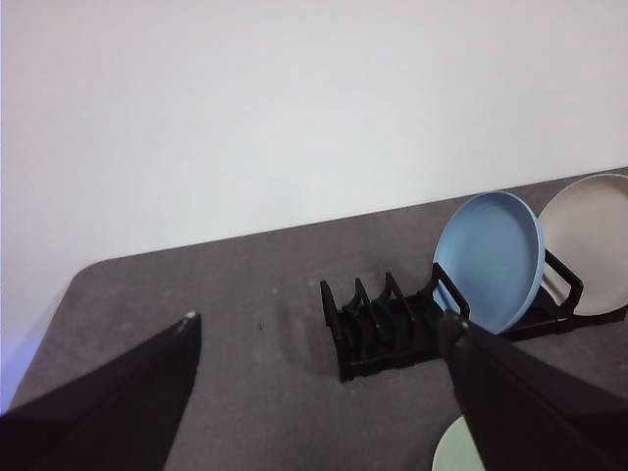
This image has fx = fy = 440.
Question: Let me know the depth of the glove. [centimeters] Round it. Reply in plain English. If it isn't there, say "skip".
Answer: skip

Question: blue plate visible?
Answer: Yes.

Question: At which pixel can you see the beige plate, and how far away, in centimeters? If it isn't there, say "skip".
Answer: column 593, row 240, 62 cm

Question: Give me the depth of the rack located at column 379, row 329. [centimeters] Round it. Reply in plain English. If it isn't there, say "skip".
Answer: In this image, the depth of the rack located at column 379, row 329 is roughly 61 cm.

